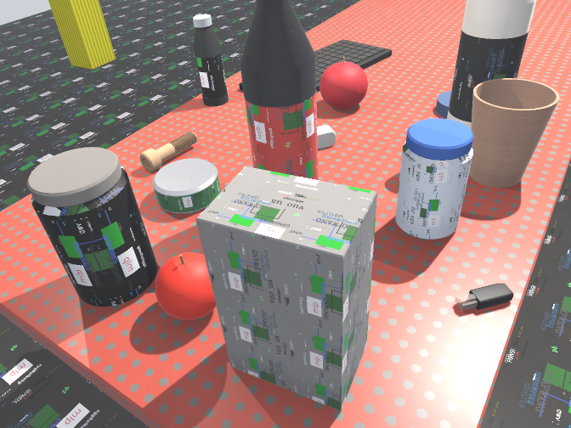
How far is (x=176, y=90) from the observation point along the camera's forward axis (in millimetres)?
2600

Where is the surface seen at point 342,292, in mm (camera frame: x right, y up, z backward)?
(34, -47, -272)

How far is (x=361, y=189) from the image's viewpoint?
0.995 feet

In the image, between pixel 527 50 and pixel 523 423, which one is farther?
pixel 523 423

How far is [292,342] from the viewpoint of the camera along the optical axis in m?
0.328

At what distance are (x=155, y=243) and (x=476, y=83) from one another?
447mm

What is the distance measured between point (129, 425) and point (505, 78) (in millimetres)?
1021

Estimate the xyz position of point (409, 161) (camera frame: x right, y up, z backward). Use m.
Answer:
(0.123, 0.052, -0.459)

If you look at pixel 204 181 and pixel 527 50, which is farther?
pixel 527 50

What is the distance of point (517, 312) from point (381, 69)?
0.604 metres

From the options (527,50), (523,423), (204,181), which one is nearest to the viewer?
(204,181)

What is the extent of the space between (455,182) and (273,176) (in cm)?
21.8

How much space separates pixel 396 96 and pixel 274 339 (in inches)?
22.95

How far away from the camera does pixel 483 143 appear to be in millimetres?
543

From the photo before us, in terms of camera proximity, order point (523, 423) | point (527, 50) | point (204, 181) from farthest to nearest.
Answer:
point (523, 423) > point (527, 50) > point (204, 181)

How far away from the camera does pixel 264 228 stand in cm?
27.8

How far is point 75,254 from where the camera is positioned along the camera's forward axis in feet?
1.328

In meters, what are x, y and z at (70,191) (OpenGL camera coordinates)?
(-0.179, 0.019, -0.370)

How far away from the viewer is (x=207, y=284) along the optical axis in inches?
16.09

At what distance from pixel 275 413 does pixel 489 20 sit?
491 millimetres

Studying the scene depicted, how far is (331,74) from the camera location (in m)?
0.730

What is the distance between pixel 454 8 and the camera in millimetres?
1182
